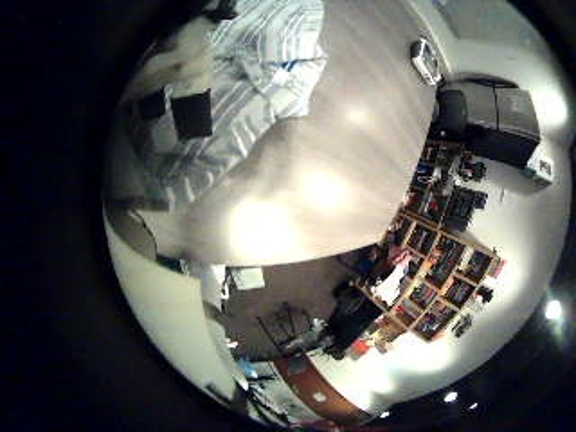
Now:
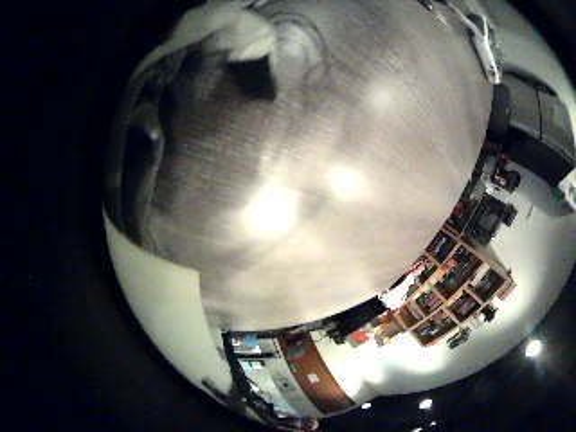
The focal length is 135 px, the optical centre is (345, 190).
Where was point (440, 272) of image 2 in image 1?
[427, 265]
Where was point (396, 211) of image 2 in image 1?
[372, 140]
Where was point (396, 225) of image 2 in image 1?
[374, 151]
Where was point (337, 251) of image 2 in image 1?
[346, 151]
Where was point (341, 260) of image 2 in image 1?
[347, 160]
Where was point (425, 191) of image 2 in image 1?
[386, 136]
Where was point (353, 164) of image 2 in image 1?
[353, 108]
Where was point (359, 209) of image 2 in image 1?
[355, 129]
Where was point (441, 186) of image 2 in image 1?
[397, 139]
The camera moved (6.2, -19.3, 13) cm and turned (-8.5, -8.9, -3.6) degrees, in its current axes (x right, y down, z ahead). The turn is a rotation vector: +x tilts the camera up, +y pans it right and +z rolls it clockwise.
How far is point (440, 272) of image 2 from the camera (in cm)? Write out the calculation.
In image 1: (427, 265)
Lens distortion: too large to triangulate
Depth ~ 126.3 cm
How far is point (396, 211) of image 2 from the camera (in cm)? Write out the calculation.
In image 1: (372, 140)
Lens distortion: small
Corrected for the turn = (372, 140) rotated by (8.5, 8.9, 3.6) degrees = (402, 115)
Shift in y = 115 - 211 = -96 px
Pixels from centre = 115 - 190 = -75 px
Depth = (focal length * move down - pixels from centre * move ahead) / shift = (135 * (-19.3) - (-75) * 13) / (-96) = (-2605.5 - (-975)) / (-96) = -1630.5 / (-96) = 17.0 cm
